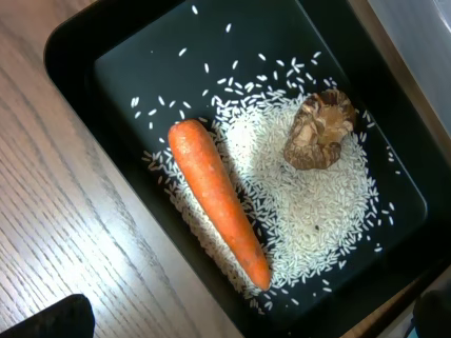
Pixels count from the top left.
**relative position of the black tray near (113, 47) wrt fingertips in gripper coords
Report lengths in inches. Reply in plain English.**
4.0 inches to the left, 2.2 inches up and 7.6 inches forward from the fingertips.

**how much left or right till im lined up with the carrot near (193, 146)
Report lengths in inches. Tell me briefly.**
Close to 1.6 inches to the left.

**find the forward offset of the carrot from the fingertips along the tool axis
Report lengths in inches. Tell me briefly.**
The carrot is 5.7 inches ahead.

